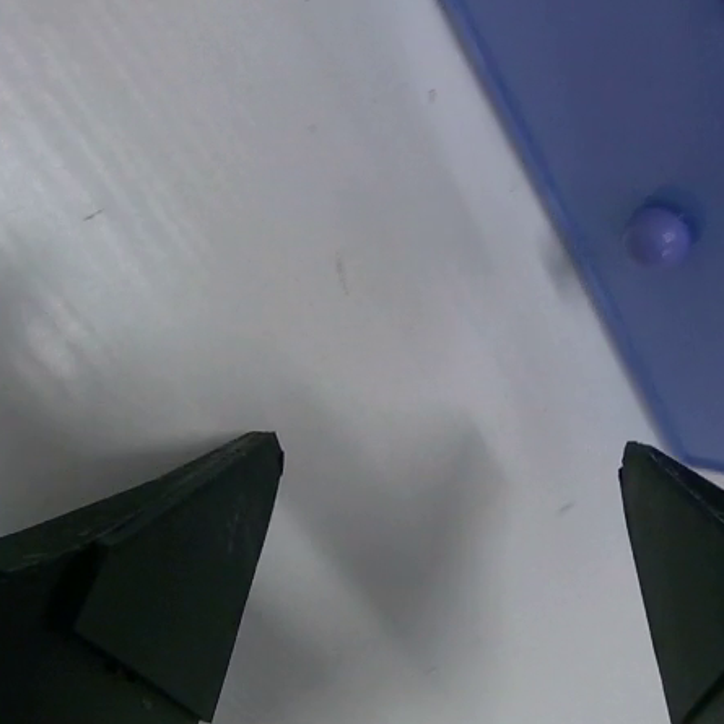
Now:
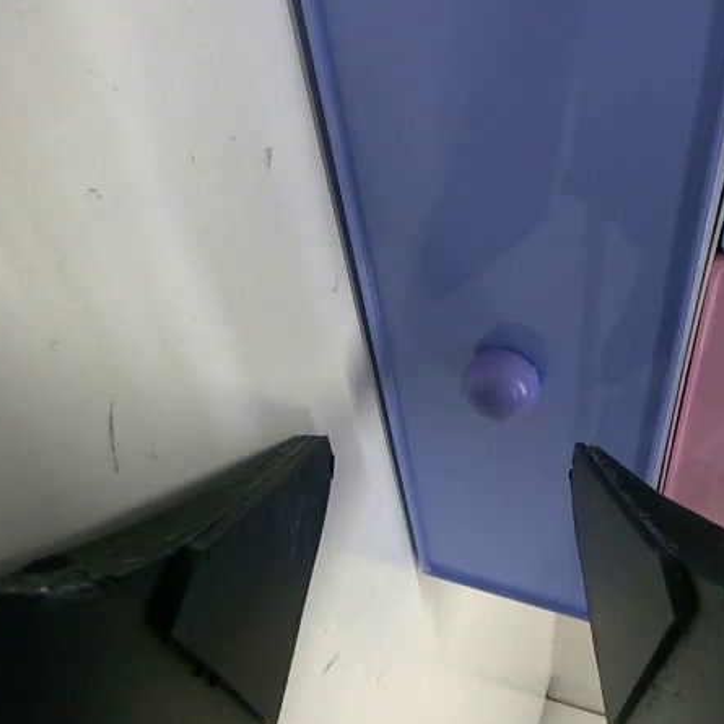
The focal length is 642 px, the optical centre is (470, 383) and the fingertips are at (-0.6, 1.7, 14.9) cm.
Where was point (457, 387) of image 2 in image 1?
[618, 247]
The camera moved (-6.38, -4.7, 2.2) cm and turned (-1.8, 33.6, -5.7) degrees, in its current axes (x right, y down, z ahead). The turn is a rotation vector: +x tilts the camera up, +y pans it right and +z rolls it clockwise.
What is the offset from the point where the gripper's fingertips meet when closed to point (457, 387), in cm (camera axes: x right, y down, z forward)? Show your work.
Match in image 1: (618, 247)
Lens distortion: small
Without the rotation = (618, 247) rotated by (1.8, -33.6, 5.7) degrees = (244, 216)
Parallax in x = 244 - 457 = -213 px
Pixels from centre = 244 - 470 = -226 px
Depth = (focal length * move right - pixels from centre * move ahead) / parallax = (642 * (-6.38) - (-226) * 2.2) / (-213) = (-4095.96 - (-497.2)) / (-213) = -3598.76 / (-213) = 16.9 cm
Right of the camera = (x - centre x) * depth / focal length = (457 - 470) * 16.9 / 642 = -0.3 cm
Down from the camera = (y - centre y) * depth / focal length = (387 - 383) * 16.9 / 642 = 0.1 cm
From the fingertips = (right, down, depth) - fingertips = (-0.3, 0.1, 16.9) - (-0.6, 1.7, 14.9) = (0.3, -1.6, 2.0) cm
Is that point where the fingertips would close? no
